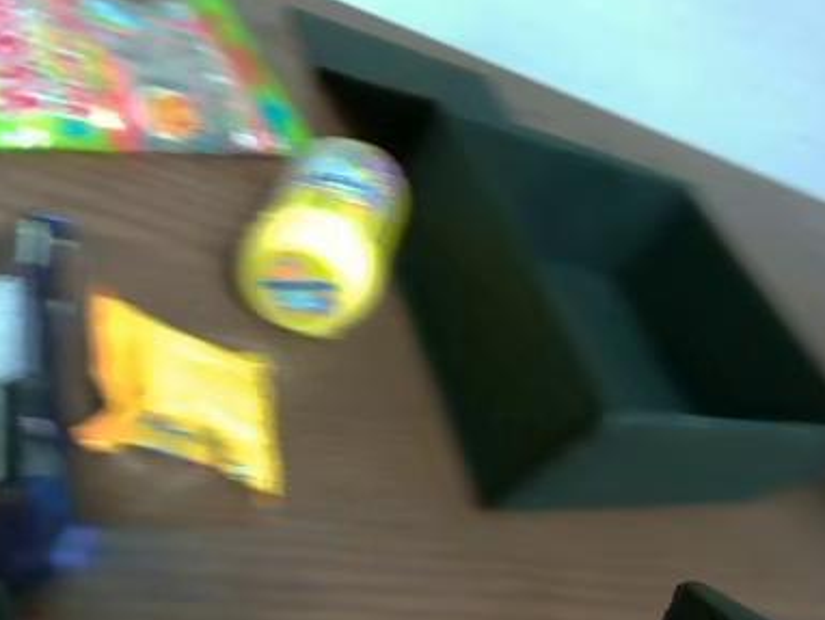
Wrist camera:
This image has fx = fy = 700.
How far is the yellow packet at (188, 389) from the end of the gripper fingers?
6 inches away.

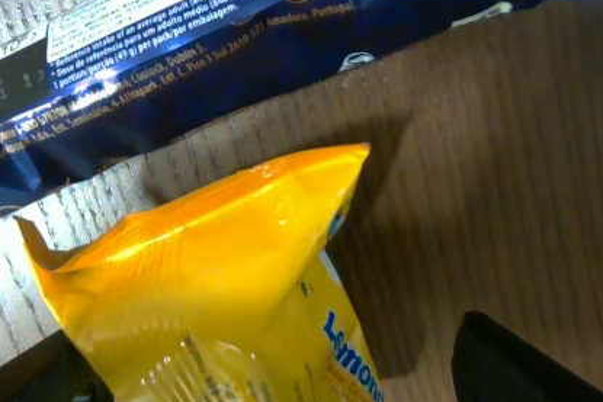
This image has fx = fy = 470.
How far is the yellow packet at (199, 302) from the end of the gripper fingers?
1 inch away.

